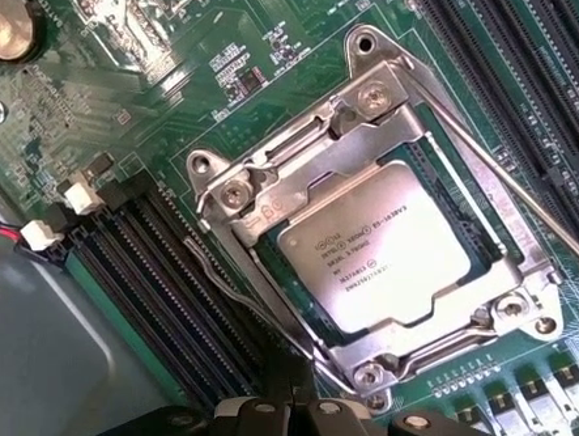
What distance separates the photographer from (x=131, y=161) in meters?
0.157

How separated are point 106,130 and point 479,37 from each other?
0.350 feet

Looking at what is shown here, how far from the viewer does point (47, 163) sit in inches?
6.32

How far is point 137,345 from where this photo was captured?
17.5cm

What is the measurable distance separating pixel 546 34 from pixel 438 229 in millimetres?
54

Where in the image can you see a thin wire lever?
[560,231]

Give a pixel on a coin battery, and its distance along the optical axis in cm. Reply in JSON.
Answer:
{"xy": [4, 22], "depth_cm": 14.3}

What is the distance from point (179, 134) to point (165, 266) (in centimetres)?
4.2

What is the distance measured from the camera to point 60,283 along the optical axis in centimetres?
16.7

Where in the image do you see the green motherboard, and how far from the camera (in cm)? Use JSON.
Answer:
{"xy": [221, 33], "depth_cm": 14.2}

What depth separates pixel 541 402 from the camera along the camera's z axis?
0.157 metres

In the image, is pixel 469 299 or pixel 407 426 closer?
pixel 407 426

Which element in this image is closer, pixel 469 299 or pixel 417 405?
pixel 469 299

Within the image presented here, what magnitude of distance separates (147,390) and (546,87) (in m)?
0.154

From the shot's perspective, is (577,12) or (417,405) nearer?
(577,12)

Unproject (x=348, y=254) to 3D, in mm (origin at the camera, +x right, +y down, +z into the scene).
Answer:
(16, 10, 148)

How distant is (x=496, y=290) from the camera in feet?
0.483

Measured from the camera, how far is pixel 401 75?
135 millimetres

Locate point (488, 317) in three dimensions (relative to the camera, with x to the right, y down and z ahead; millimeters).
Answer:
(57, 29, 152)

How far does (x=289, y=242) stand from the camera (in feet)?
0.490

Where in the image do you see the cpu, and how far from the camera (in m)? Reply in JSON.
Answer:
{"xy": [390, 249], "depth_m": 0.146}
